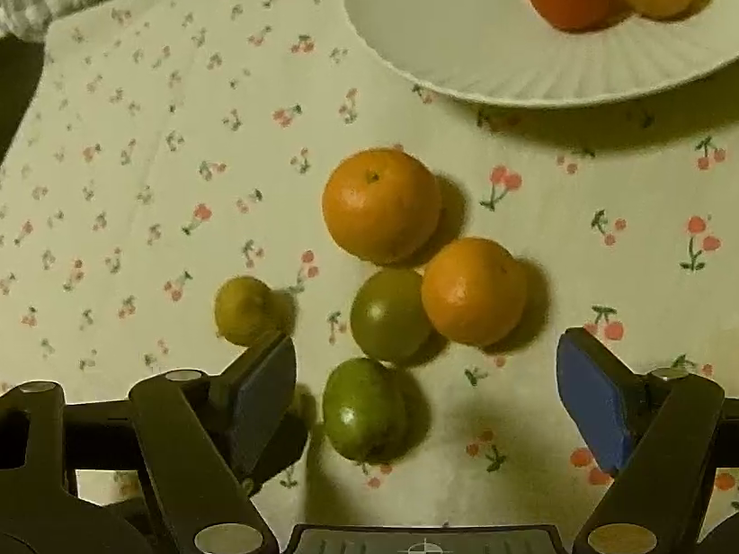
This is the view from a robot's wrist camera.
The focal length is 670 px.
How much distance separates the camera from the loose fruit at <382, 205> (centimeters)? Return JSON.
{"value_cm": 22.4}
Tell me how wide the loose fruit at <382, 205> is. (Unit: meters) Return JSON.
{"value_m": 0.041}
